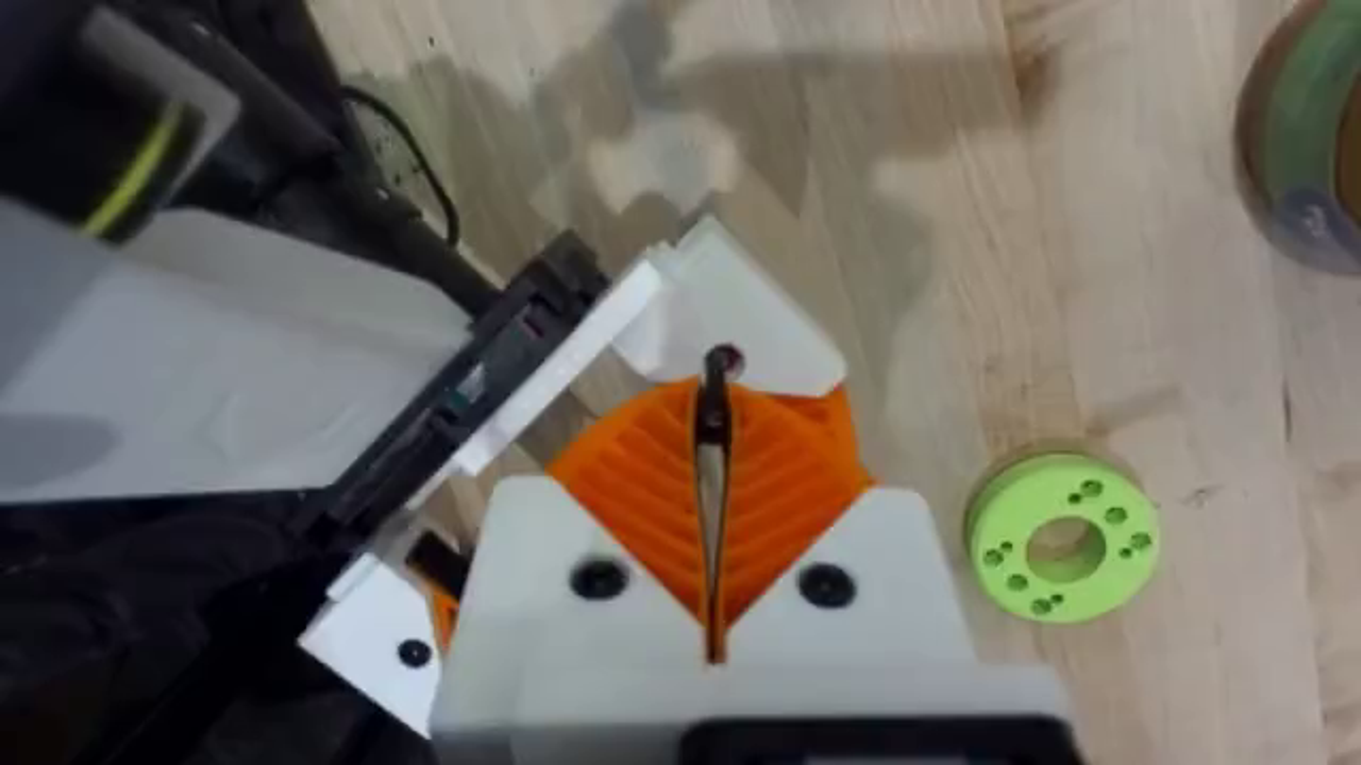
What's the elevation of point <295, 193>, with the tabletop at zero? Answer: 0.179 meters
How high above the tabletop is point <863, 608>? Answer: 0.284 meters
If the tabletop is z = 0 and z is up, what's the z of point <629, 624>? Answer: 0.284 meters
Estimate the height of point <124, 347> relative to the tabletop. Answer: 0.260 meters
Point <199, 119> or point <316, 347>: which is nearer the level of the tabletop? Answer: point <316, 347>
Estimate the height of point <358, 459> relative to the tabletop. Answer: 0.199 meters
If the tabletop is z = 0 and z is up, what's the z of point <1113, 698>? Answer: 0.000 meters
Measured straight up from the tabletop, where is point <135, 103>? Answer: 0.275 meters
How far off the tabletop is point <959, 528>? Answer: 0.000 meters
